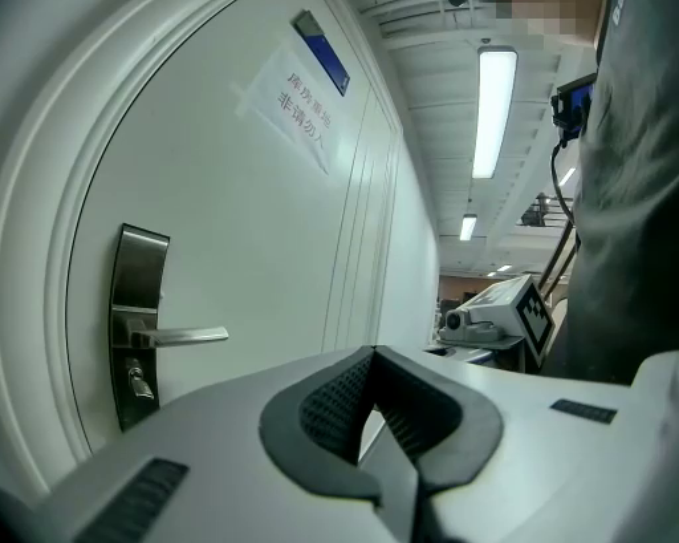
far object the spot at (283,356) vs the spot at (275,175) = The spot at (283,356).
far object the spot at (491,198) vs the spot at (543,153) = The spot at (491,198).
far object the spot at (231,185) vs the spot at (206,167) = The spot at (231,185).
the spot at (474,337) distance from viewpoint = 15.2 centimeters.
